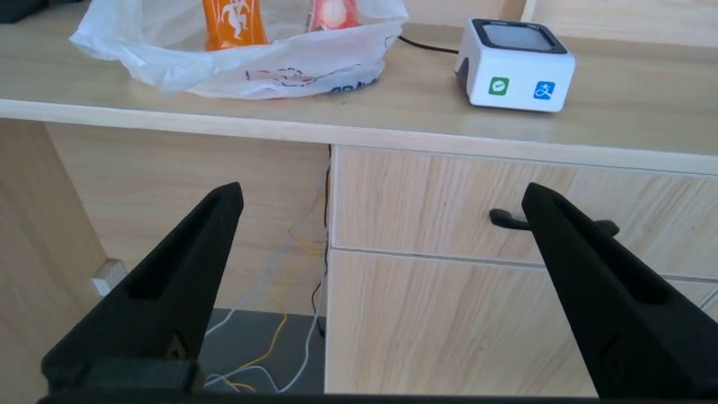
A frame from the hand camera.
* **depth of the spot at pixel column 434, row 58 (cm):** 50.6
* **the spot at pixel column 20, row 20 to the spot at pixel column 248, row 37 dist (cm):** 42.6
* **the spot at pixel column 434, row 58 to the spot at pixel column 149, row 282 dist (cm):** 50.2
* **the spot at pixel column 469, row 184 depth (cm):** 35.5
* **range delta the spot at pixel column 20, row 20 minus the spot at pixel column 241, row 130 (cm):** 21.5
* **the spot at pixel column 149, row 282 depth value (cm):** 8.5
* **the spot at pixel column 336, row 49 depth (from camera) (cm):** 37.4
* **Distance (the spot at pixel column 241, row 130, the spot at pixel column 469, row 184) (cm):** 21.7
